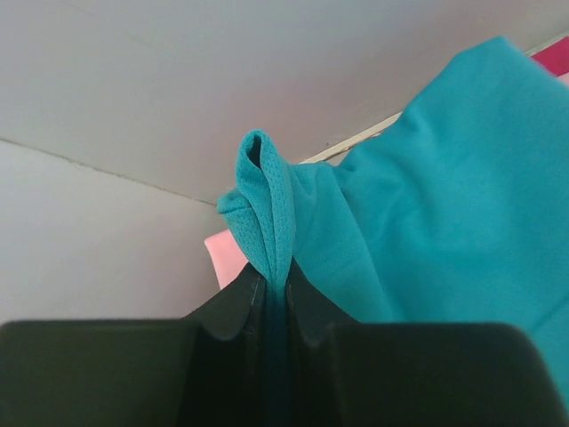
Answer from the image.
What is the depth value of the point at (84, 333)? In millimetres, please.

32

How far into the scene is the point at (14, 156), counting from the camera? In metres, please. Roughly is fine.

0.20

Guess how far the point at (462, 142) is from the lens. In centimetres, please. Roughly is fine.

19

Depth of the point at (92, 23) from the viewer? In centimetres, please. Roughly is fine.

15

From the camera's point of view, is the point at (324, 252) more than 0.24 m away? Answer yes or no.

no

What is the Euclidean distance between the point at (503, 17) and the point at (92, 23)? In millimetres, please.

208

